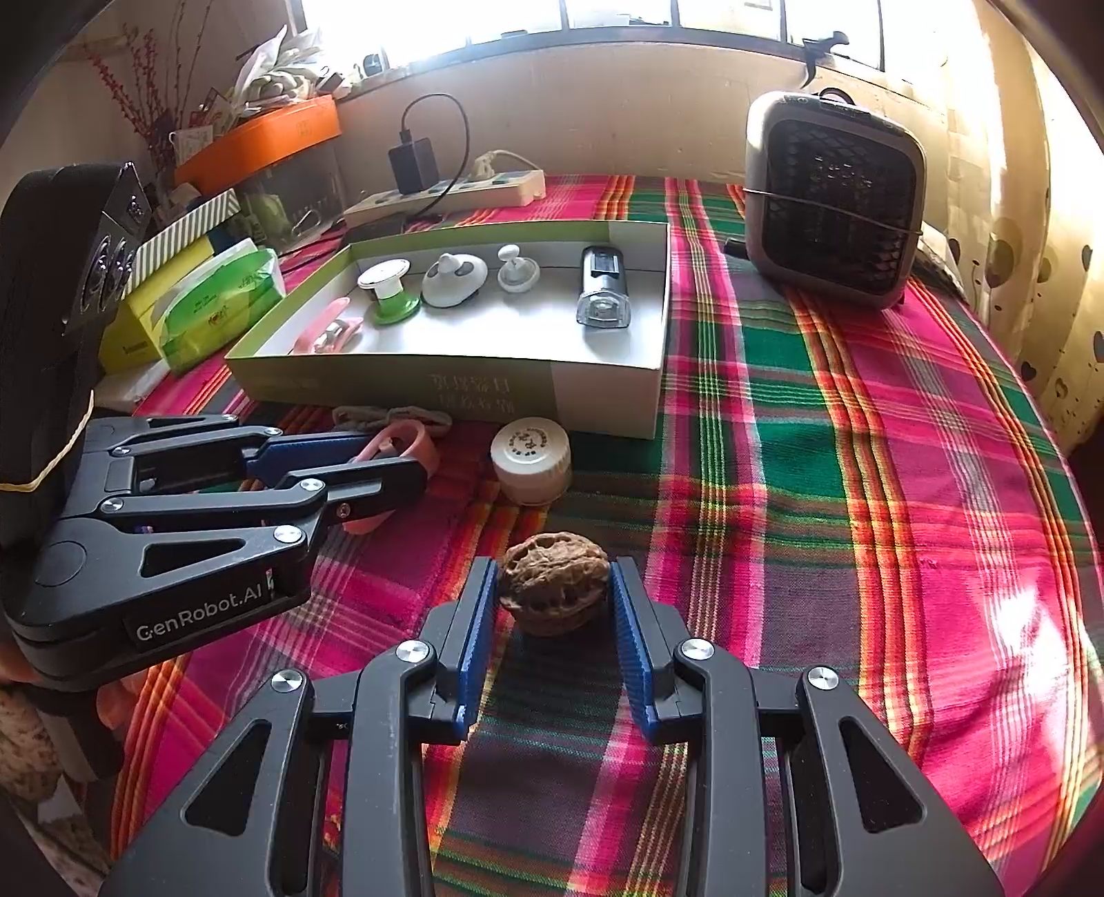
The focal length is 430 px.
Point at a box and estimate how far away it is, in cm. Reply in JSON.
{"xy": [461, 359], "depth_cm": 15.2}
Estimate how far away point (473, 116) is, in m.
0.440
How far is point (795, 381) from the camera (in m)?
0.175
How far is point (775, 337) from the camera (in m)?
0.198
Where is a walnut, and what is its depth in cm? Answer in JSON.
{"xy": [553, 580], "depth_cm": 10.7}
